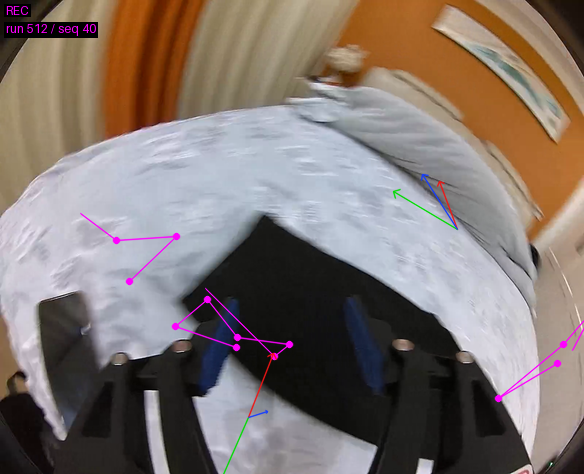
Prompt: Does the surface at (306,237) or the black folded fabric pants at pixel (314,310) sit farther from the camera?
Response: The surface at (306,237).

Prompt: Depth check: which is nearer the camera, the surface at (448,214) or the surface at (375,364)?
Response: The surface at (375,364).

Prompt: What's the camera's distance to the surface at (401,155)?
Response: About 727mm.

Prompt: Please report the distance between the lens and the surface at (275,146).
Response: About 495mm.

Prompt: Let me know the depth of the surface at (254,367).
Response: About 201mm.

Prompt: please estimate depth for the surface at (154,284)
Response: About 212mm.

